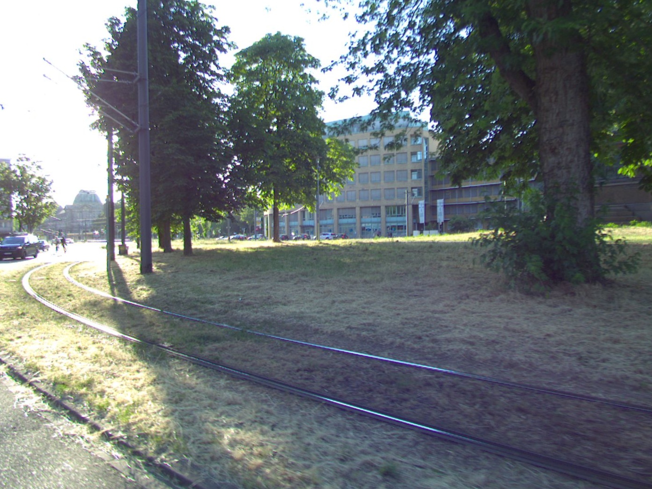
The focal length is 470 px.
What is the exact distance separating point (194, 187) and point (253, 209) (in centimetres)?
347

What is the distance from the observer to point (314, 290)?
10155 mm

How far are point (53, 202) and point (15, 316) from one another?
71.5 meters

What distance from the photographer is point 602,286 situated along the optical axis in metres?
7.92

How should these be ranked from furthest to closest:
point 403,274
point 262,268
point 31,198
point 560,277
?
point 31,198, point 262,268, point 403,274, point 560,277

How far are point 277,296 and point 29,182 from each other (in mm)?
72684

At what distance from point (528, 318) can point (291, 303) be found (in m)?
4.25

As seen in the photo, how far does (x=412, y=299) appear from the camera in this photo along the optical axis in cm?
871

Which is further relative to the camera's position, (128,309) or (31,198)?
(31,198)

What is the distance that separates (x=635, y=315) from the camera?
6.46 meters

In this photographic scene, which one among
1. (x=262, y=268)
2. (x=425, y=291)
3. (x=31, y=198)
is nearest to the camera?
(x=425, y=291)

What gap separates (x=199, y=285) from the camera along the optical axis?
12.2 metres

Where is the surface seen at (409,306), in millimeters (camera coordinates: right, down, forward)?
(1428, 1027, 8157)

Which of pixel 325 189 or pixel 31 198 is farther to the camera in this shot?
pixel 31 198

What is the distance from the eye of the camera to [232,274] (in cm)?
1431

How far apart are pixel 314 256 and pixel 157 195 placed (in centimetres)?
817

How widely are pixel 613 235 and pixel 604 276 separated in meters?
0.74

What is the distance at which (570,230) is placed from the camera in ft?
24.6

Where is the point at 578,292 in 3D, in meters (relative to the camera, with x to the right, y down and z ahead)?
(4.04, 0.75, 7.75)

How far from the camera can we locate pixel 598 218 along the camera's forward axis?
25.1 feet

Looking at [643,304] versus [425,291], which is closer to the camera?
[643,304]

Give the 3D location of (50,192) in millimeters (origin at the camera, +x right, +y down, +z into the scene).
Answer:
(-41066, -7495, 66964)

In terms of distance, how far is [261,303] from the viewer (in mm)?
9311
